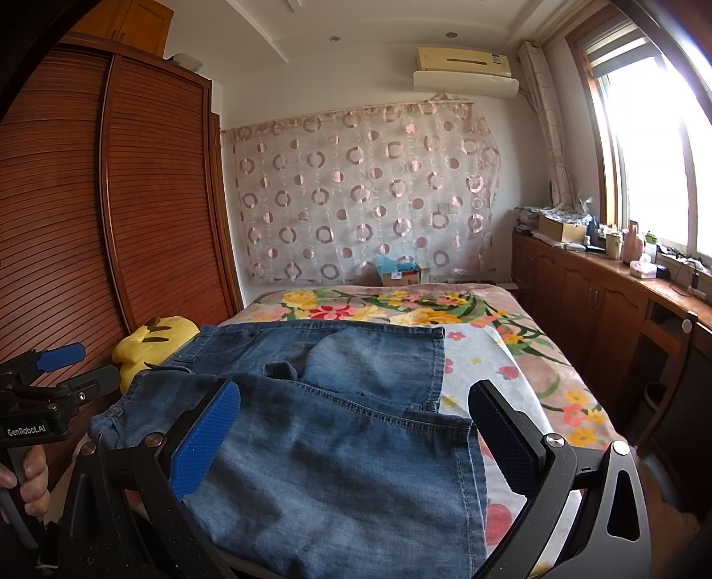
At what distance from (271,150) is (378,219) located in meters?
1.058

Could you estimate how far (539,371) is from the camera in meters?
0.555

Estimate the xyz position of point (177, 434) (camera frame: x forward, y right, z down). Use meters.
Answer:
(0.068, -0.055, 0.040)

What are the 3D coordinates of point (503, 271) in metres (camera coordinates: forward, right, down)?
(1.907, 1.186, -0.278)

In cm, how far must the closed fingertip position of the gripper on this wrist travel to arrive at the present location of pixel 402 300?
108.8

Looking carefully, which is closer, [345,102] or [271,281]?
[345,102]

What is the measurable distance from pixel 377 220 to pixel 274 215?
0.833 metres

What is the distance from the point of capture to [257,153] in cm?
194.9

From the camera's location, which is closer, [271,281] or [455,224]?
[455,224]

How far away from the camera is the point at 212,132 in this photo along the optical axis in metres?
1.198

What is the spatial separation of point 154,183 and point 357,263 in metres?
1.548

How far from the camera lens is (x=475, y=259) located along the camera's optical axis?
1921mm

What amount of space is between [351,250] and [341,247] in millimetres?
77

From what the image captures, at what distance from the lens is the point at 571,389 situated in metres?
0.455

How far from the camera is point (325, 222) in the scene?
2062 mm

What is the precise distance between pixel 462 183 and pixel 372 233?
31.33 inches

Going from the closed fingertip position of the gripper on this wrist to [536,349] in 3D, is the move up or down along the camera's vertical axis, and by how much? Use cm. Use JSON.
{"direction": "down", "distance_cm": 8.7}

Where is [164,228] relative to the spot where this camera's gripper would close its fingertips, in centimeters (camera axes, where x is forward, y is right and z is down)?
(84.2, -81.9, -37.7)

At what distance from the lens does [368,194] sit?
195.7 cm

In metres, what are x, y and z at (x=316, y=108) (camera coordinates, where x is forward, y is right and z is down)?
(1.792, -0.281, -1.589)

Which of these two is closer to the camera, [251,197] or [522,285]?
[522,285]

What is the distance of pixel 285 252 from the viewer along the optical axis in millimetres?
2181

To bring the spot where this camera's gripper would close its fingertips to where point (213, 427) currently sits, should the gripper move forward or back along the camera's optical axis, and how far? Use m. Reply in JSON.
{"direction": "back", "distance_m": 0.044}

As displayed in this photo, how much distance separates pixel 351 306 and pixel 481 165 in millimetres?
1548

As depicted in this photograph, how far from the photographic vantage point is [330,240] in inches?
82.64
